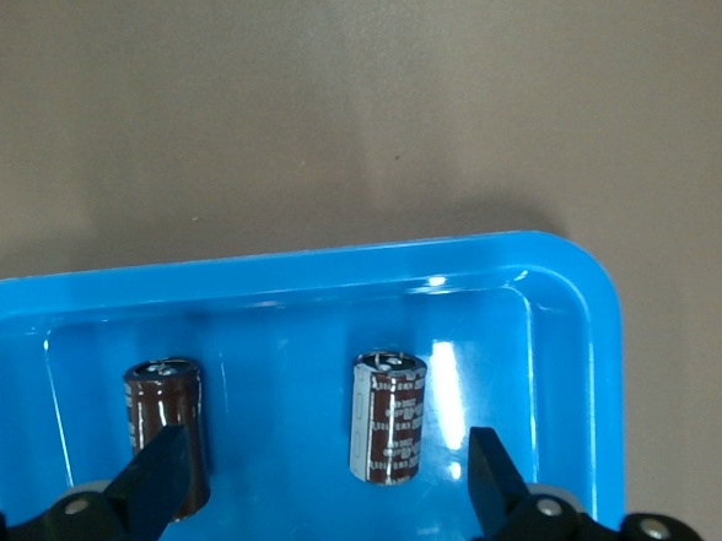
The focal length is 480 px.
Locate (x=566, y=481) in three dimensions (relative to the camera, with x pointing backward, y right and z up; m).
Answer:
(-0.199, 0.086, -0.089)

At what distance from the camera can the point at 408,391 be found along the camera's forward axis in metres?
0.181

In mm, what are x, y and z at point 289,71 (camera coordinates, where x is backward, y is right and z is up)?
(-195, -30, 82)

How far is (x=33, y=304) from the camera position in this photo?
0.584 ft

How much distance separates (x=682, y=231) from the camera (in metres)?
0.200

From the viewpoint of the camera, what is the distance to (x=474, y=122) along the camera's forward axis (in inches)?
7.72

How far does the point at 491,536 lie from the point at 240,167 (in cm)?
16.5

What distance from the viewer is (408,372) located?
0.182 metres

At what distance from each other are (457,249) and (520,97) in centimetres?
7.4

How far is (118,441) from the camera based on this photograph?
217mm

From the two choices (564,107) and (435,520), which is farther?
(435,520)

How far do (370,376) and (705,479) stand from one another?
0.165 metres

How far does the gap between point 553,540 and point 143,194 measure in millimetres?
192

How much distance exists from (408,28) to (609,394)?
0.533ft

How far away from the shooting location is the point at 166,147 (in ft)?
0.658

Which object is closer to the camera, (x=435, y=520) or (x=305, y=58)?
(x=305, y=58)

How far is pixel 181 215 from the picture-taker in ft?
0.670

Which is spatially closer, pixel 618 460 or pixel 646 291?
pixel 618 460

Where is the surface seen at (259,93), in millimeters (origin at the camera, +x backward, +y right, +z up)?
(-197, -42, 73)

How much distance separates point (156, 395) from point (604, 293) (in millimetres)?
173

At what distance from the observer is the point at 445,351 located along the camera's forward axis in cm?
20.8
